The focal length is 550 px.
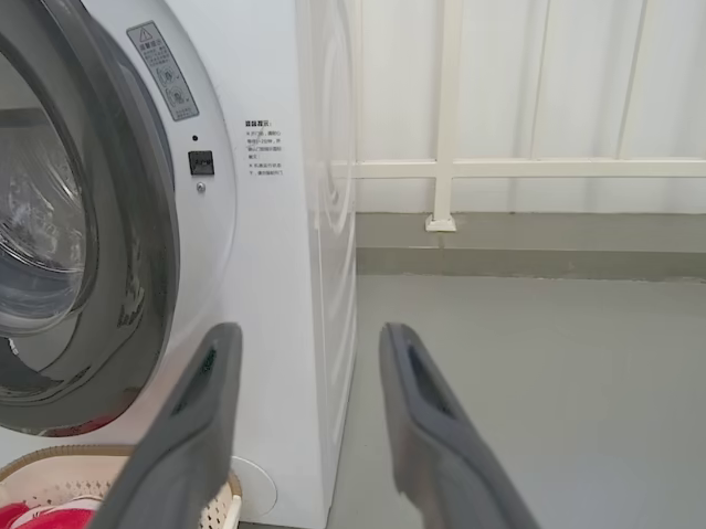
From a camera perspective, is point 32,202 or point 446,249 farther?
point 446,249

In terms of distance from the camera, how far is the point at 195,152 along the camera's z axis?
49.1cm

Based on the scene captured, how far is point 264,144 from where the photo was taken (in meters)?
0.465

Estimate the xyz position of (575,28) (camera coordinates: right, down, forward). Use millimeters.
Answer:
(514, -555, 1361)

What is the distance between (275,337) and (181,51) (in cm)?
27.7

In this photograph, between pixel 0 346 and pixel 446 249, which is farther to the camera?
pixel 446 249

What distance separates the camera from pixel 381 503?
0.727m

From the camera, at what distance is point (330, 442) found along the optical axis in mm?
673

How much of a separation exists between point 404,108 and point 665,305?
75.8 cm

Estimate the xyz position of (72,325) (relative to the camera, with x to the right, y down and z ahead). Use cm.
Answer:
(-27.2, 5.8, 49.2)

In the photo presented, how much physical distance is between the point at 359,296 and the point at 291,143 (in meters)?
0.851

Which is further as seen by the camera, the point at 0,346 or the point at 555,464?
the point at 555,464

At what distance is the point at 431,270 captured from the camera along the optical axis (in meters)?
1.396

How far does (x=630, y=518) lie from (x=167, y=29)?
780mm

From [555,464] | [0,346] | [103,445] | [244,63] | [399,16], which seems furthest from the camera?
[399,16]

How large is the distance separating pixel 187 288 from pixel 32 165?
8.41 inches

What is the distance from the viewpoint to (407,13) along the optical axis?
53.36 inches

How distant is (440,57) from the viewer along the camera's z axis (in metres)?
1.383

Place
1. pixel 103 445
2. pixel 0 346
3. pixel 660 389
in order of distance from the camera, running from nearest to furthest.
pixel 0 346
pixel 103 445
pixel 660 389

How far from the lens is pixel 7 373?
540mm

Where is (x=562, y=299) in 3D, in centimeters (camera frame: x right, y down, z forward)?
(46.3, 8.1, 126.8)

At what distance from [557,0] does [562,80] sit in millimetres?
180

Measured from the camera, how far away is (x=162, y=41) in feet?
1.495
